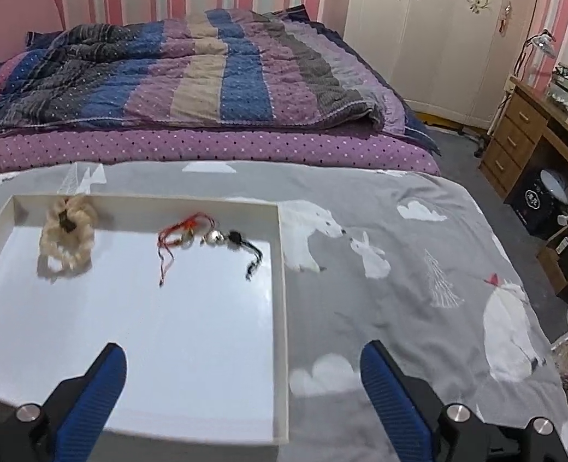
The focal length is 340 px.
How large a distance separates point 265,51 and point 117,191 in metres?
1.354

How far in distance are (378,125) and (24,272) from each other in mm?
1088

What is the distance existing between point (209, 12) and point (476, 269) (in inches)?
101.03

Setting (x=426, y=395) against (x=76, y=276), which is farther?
(x=76, y=276)

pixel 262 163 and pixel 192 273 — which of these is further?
pixel 262 163

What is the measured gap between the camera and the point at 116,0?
1.992 metres

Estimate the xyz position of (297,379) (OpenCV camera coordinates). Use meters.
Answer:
(0.014, 0.126, 0.267)

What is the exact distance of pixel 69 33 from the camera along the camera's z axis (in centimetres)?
134.7

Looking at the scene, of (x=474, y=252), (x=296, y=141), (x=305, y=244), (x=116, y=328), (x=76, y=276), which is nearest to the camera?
(x=116, y=328)

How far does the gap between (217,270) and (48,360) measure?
18.8 cm

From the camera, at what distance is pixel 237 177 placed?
432 millimetres

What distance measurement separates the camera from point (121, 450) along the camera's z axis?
196 mm

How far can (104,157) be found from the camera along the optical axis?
0.904 metres

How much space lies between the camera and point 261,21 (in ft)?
6.409

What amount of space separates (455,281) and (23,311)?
479 millimetres

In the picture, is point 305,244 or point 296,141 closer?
point 305,244

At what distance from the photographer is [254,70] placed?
1258 millimetres

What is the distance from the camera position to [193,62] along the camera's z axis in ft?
4.212

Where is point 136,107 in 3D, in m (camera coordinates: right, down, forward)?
(-0.470, -0.411, 0.972)

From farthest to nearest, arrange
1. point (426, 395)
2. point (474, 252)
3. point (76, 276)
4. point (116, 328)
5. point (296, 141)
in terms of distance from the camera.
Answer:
point (296, 141), point (474, 252), point (76, 276), point (116, 328), point (426, 395)

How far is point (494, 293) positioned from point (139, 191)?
468 millimetres

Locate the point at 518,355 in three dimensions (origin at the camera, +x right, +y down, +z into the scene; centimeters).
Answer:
(28.4, 13.8, 30.8)

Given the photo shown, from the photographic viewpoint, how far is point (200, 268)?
32.6cm
